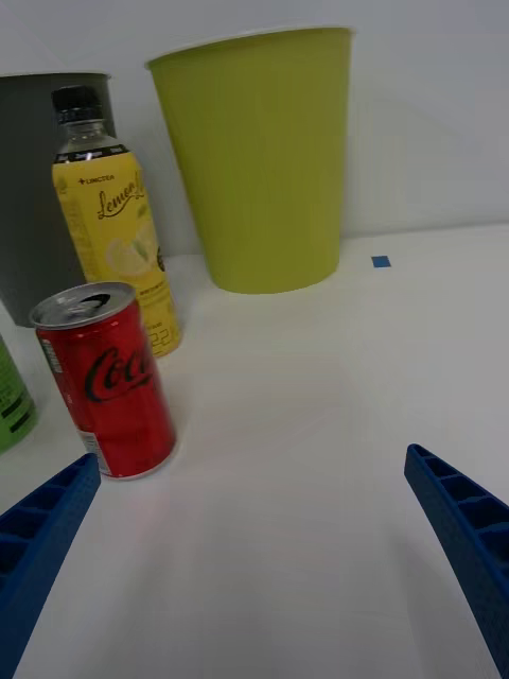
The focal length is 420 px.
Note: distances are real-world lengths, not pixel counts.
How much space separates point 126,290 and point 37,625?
159mm

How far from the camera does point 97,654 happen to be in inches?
6.50

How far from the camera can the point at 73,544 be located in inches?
8.28

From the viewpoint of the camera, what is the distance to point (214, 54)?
334 mm

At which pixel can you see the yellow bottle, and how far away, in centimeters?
(116, 243), 30.6 centimeters

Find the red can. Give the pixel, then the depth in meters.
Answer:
(104, 382), 0.205 meters

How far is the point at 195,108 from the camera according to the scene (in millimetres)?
367

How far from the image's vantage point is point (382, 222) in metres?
0.58

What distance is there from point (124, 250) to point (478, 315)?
0.30 meters

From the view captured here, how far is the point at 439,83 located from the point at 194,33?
0.973 feet

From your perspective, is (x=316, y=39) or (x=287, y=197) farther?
(x=287, y=197)

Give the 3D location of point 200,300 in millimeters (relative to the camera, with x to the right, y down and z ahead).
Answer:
(-58, -44, 465)

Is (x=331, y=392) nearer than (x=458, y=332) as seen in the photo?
Yes

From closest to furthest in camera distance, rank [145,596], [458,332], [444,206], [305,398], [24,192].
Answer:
1. [145,596]
2. [305,398]
3. [458,332]
4. [24,192]
5. [444,206]

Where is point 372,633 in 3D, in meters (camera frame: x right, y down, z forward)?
(0.046, 0.113, 0.159)

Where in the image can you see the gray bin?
[32, 202]

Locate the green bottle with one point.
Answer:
(14, 408)

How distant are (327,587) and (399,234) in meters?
0.50

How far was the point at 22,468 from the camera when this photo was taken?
264 mm

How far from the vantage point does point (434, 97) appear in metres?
0.50

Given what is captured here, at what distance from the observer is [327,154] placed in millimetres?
399

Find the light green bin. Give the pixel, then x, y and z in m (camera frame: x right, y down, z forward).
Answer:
(265, 159), at (0.012, -0.166, 0.381)
